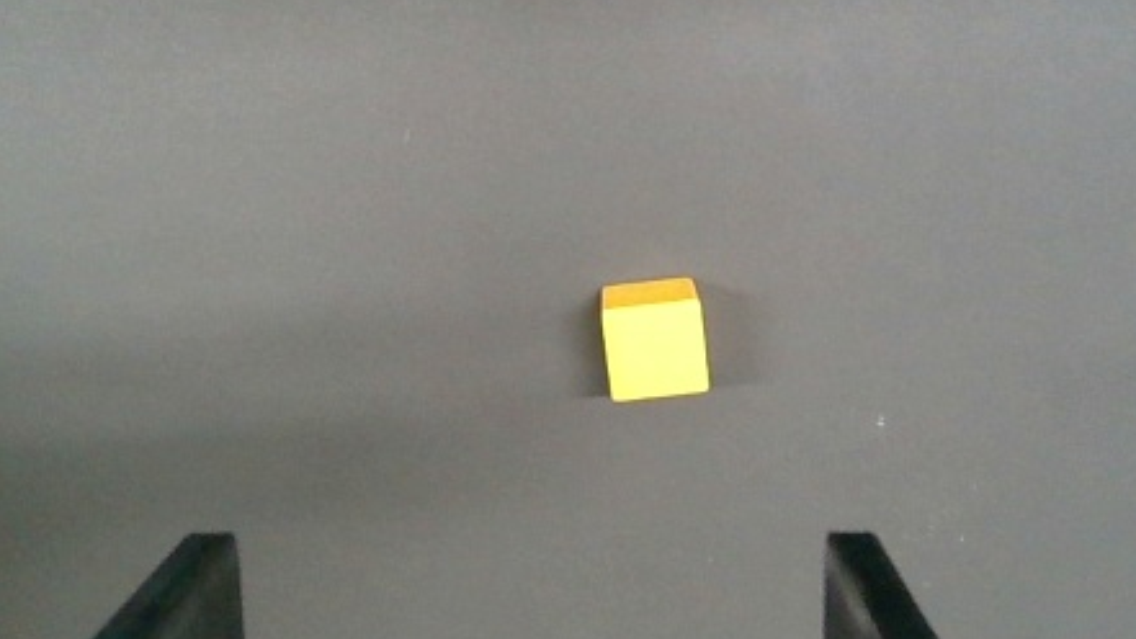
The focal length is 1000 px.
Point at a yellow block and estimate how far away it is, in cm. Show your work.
Location: (655, 315)
Opposite edges: (648, 281), (661, 399)
Apparent size = sqrt((661 - 648)**2 + (399 - 281)**2) = 119 px
Physical size ~ 6.3 cm
Distance from the camera = focal length * physical size / apparent size = 1000 * 6.3 / 119 = 52.9 cm
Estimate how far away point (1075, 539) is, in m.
0.574
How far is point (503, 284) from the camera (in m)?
0.553
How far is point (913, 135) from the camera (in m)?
0.537
